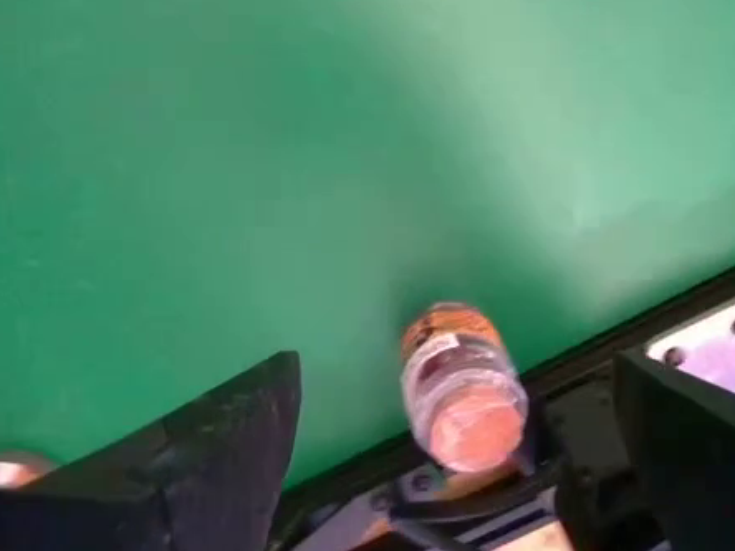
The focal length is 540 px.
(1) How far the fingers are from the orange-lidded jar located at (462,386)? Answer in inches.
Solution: The gap is 2.7 inches.
